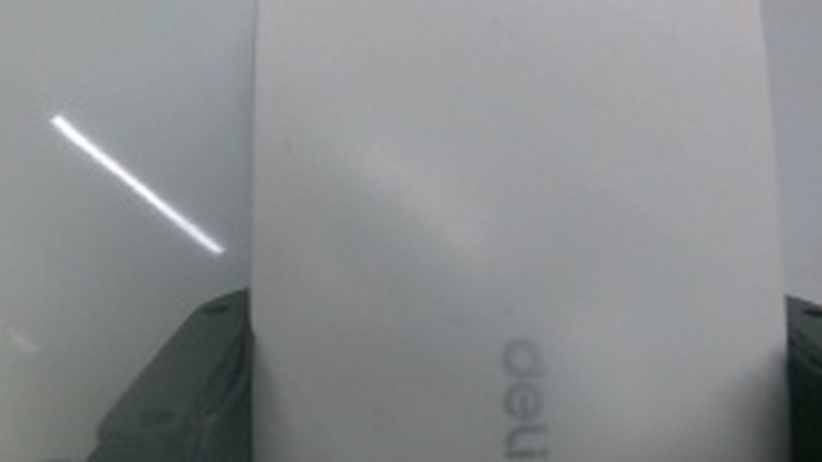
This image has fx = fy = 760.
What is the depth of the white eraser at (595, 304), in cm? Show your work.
True size ≈ 5.9 cm
Edge pixels: (253, 304), (781, 304)
Size in the image = 781 − 253 = 528 px
Depth = focal length × true size / size in the image = 760 × 5.9 / 528 = 8.5 cm
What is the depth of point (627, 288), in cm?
8.4
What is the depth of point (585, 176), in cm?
8.5
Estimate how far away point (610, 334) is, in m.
0.083
